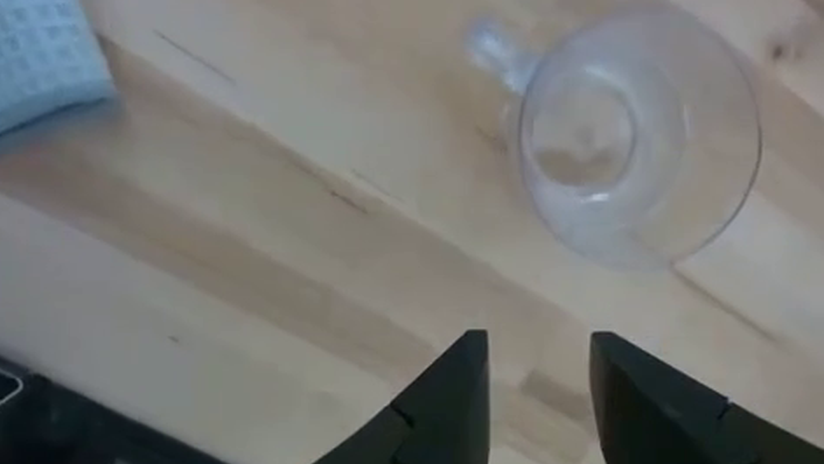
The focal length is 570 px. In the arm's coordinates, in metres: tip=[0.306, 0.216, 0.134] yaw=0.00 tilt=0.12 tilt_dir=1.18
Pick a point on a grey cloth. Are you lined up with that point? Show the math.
Grey cloth: at (25, 72)
Where the gripper would land: (509, 219)
Gap right in the picture ≈ -0.169 m
Gap up in the picture ≈ 0.059 m
Picture right, in the arm's axes = (cos(yaw), sin(yaw)) = (cos(0.00), sin(0.00)) = (1.000, 0.000)
Picture up, in the arm's axes = (-sin(yaw), cos(yaw)) = (0.000, 1.000)
Move = gap right · picture right + gap up · picture up = -0.169 · (1.000, 0.000) + 0.059 · (0.000, 1.000) = (-0.169, 0.059) m
New position = tip + move = (0.306, 0.216) + (-0.169, 0.059) = (0.137, 0.275) m
Length of the move = √((-0.169)² + 0.059²) = 0.179 m
Lined up (within 0.02 m)? 0.179 ≥ 0.02, so no
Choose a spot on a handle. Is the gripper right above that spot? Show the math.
Handle: at (495, 51)
Where the gripper would land: (509, 219)
Gap right in the picture ≈ -0.005 m
Gap up in the picture ≈ 0.069 m
Picture right, in the arm's axes = (cos(yaw), sin(yaw)) = (cos(0.00), sin(0.00)) = (1.000, 0.000)
Picture up, in the arm's axes = (-sin(yaw), cos(yaw)) = (0.000, 1.000)
Move = gap right · picture right + gap up · picture up = -0.005 · (1.000, 0.000) + 0.069 · (0.000, 1.000) = (-0.005, 0.069) m
New position = tip + move = (0.306, 0.216) + (-0.005, 0.069) = (0.301, 0.285) m
Length of the move = √((-0.005)² + 0.069²) = 0.069 m
Lined up (within 0.02 m)? 0.069 ≥ 0.02, so no
